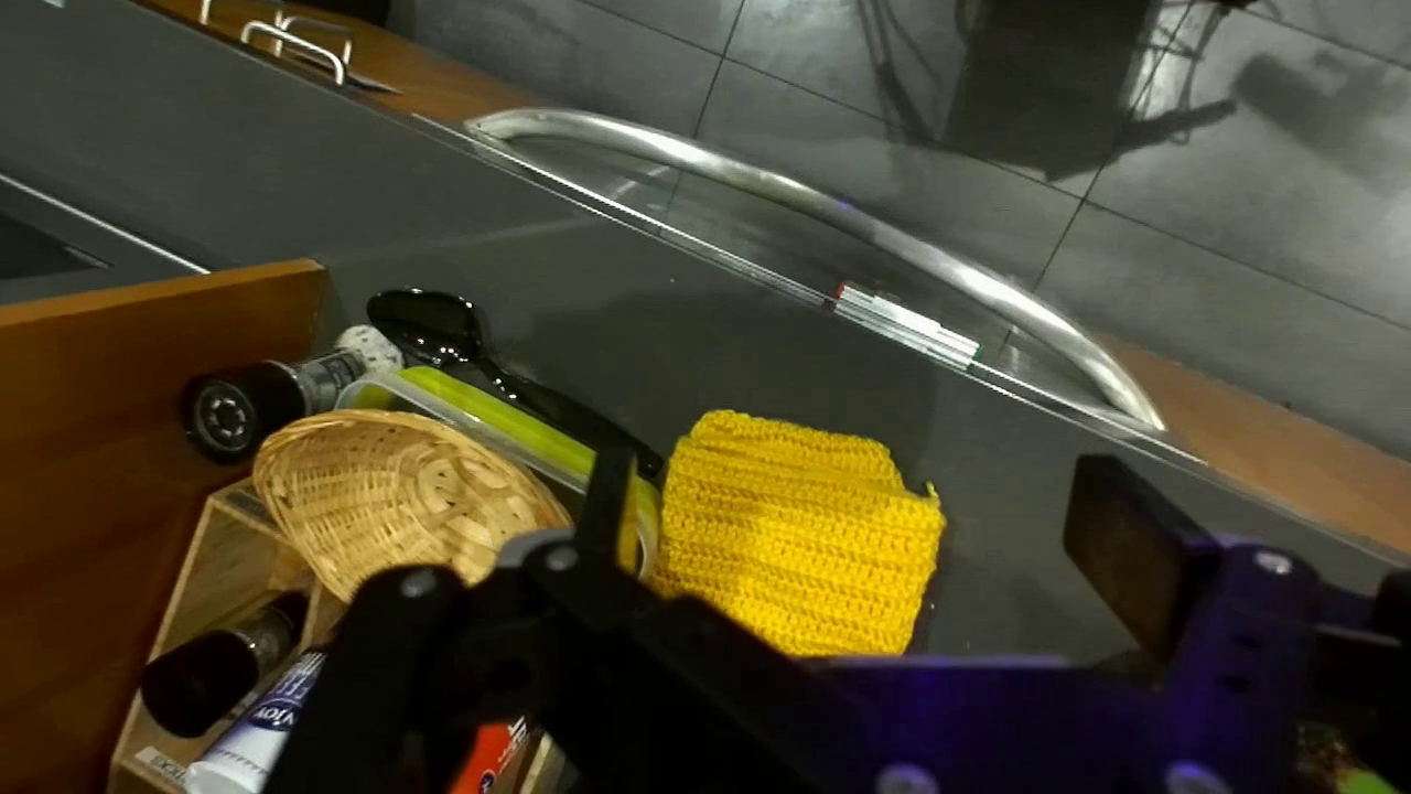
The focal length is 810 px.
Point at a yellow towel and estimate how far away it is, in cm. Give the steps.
Pixel: (800, 538)
Edges: (663, 512), (933, 567)
Apparent span = sqrt((933 - 663)^2 + (567 - 512)^2) = 276 px
True span ≈ 17.0 cm
Depth = focal length * true span / apparent span = 810 * 17.0 / 276 = 49.9 cm
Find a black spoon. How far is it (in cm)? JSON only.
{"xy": [428, 321], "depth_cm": 55.7}
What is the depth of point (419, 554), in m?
0.556
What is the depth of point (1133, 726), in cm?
8.0
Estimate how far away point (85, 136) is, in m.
0.626
